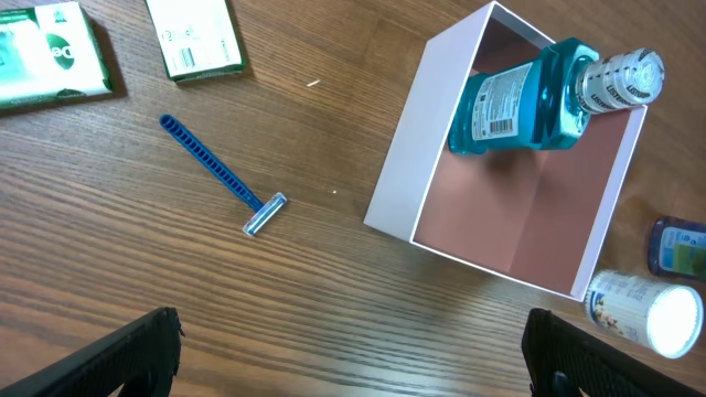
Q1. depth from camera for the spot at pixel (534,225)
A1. 39.3cm.

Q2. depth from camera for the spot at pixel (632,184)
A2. 45.8cm.

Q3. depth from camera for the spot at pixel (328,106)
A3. 32.1cm.

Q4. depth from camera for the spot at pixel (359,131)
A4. 33.2cm.

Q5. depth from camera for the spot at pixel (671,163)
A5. 48.0cm.

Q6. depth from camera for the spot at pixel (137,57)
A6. 27.0cm.

